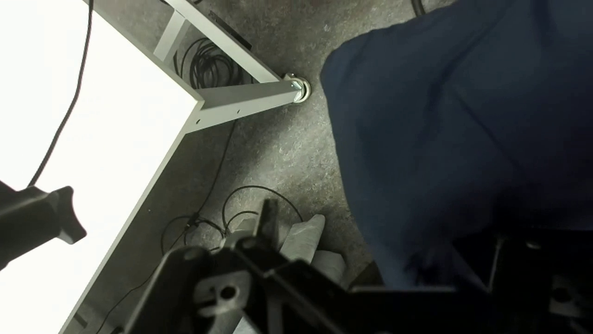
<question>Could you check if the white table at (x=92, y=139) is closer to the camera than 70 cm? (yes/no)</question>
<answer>Yes</answer>
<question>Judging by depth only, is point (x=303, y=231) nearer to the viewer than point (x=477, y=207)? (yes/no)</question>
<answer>No</answer>
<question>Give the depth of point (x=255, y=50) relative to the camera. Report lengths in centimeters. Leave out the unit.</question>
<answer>126.0</answer>
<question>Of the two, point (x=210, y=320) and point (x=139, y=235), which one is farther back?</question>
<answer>point (x=139, y=235)</answer>
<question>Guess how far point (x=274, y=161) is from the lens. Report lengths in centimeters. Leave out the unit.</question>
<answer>136.7</answer>
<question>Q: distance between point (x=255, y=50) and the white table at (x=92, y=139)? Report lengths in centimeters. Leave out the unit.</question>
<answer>86.9</answer>
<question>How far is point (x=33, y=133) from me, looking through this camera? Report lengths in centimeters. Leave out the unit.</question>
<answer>50.3</answer>
